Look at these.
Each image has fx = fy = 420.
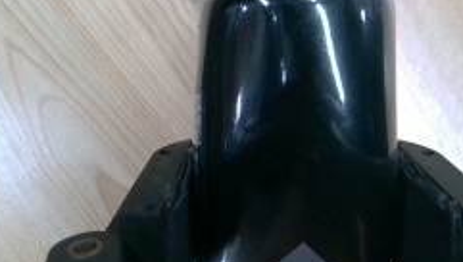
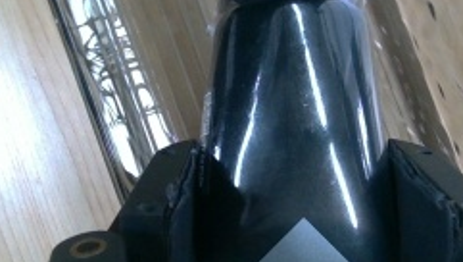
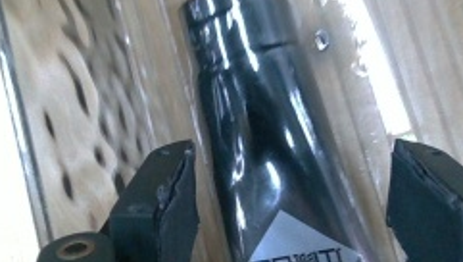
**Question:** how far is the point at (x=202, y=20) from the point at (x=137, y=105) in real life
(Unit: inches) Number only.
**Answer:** 2.2

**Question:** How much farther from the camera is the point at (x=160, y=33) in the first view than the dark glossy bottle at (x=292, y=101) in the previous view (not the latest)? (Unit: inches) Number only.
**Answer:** 4.1

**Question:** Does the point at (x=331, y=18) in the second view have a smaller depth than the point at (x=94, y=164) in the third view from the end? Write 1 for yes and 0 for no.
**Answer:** 1

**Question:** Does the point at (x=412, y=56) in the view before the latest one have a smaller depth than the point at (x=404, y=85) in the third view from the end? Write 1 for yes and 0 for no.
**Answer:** 0

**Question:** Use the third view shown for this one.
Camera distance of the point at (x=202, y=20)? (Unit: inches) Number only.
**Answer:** 5.1

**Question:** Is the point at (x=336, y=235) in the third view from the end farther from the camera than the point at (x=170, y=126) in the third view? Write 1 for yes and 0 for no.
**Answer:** 0

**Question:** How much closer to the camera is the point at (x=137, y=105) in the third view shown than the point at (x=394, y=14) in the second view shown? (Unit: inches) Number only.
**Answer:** 1.9

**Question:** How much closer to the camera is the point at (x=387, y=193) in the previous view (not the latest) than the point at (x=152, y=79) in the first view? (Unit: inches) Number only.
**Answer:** 4.1

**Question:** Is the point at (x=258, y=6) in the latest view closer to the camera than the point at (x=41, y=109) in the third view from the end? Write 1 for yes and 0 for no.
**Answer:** 1

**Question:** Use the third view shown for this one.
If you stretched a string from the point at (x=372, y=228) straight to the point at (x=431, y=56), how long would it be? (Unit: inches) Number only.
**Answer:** 2.6

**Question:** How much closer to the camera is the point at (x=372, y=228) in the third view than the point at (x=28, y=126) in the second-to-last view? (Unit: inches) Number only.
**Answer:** 3.2

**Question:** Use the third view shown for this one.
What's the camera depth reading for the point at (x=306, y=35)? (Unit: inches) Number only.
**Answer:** 6.3

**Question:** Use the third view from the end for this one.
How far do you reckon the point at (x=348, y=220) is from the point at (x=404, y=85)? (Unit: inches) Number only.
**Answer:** 5.0

